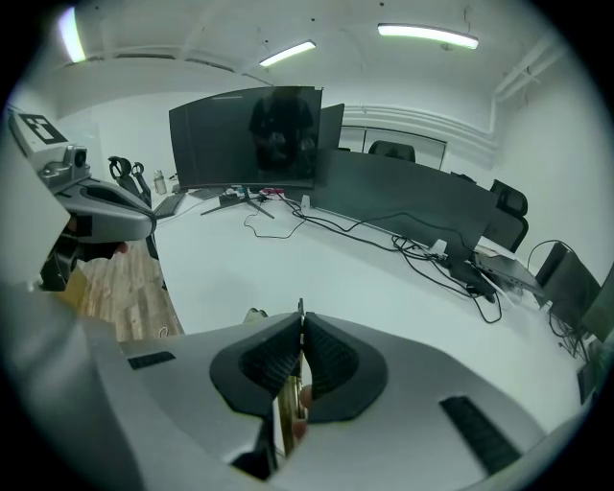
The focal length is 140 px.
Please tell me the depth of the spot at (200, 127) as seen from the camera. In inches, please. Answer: approx. 15 in
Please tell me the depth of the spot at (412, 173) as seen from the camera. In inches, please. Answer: approx. 14 in
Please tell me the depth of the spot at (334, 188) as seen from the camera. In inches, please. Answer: approx. 21 in
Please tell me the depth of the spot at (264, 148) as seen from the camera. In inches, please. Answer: approx. 18 in
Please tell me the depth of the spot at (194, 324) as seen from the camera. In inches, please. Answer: approx. 8 in
